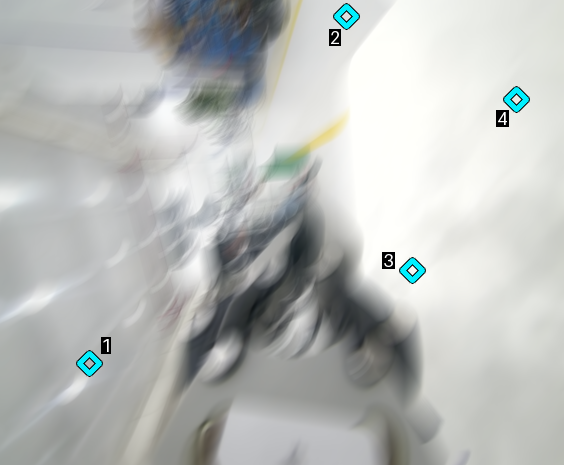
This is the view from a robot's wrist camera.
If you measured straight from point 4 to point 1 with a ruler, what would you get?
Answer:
around 5.97m
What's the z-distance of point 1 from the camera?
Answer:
around 3.59m
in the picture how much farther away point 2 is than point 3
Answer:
around 1.12m
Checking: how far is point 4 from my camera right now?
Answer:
around 0.16m
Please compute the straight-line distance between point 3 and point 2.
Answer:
around 1.89m
